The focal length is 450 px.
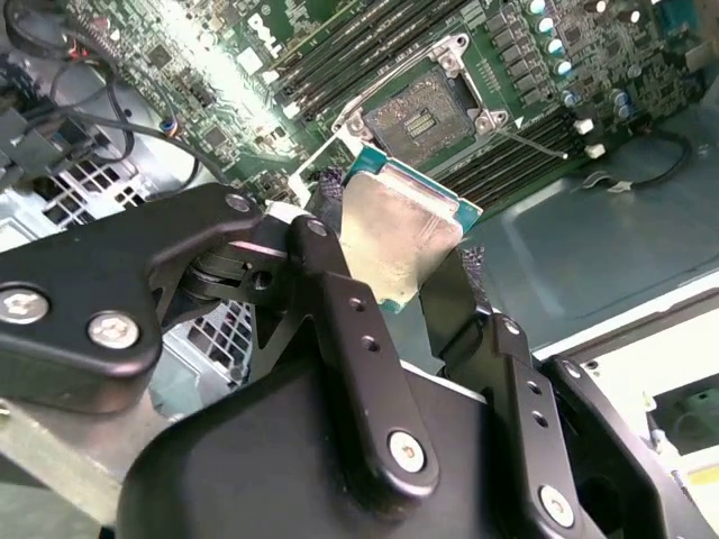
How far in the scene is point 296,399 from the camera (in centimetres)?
6.9

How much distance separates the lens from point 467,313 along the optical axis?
12.8 cm

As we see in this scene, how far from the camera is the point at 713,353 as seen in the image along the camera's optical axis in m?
0.419

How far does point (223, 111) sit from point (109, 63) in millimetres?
73

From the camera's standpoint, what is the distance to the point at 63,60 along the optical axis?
0.910 ft

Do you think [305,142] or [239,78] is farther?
[305,142]

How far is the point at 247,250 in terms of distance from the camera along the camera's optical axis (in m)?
0.100

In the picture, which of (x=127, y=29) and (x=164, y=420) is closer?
(x=164, y=420)

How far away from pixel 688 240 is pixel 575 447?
171 mm

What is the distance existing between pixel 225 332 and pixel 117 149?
0.529ft

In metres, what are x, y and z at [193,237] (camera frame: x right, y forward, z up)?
(-0.032, 0.087, 0.006)

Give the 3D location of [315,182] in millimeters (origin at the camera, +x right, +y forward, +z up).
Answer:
(-31, 327, 62)

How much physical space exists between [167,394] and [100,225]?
0.957ft

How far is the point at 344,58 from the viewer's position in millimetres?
277

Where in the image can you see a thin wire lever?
[544,149]

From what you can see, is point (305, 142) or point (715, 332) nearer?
point (305, 142)

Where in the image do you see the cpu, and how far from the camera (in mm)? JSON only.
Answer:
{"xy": [399, 240], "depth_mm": 148}

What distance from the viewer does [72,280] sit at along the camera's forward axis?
0.064m

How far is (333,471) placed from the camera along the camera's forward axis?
0.062 m
